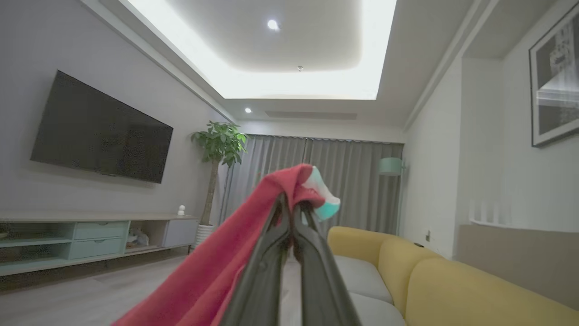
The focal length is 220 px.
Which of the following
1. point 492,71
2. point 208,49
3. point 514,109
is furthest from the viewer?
point 208,49

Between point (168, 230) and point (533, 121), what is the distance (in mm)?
3174

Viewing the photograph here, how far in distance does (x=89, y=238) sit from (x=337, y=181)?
3116 millimetres

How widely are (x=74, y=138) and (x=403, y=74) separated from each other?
3.125 metres

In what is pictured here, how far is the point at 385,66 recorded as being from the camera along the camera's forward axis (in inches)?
89.56

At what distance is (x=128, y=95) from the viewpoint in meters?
2.243

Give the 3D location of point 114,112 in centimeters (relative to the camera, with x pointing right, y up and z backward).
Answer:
(-165.5, 65.8, -206.4)

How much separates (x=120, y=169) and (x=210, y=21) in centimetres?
168.8

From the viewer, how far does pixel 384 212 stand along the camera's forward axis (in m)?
3.427

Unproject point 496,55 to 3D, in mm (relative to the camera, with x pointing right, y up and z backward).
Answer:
(1524, 929, -1563)

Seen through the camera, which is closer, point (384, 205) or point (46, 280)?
point (46, 280)

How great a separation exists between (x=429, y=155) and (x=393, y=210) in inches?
54.49

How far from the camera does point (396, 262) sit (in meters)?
1.650

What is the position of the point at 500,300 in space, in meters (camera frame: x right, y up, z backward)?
(0.608, -0.342, -0.612)

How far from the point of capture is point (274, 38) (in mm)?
2166

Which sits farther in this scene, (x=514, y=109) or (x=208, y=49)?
(x=208, y=49)

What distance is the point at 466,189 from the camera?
4.910ft

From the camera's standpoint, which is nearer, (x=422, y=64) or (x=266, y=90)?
(x=422, y=64)

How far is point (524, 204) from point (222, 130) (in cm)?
329.7

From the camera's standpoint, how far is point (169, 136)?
2.728m

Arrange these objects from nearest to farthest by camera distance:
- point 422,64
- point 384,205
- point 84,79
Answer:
1. point 84,79
2. point 422,64
3. point 384,205

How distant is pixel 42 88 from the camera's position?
62.44 inches

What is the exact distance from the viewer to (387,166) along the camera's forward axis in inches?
118.51
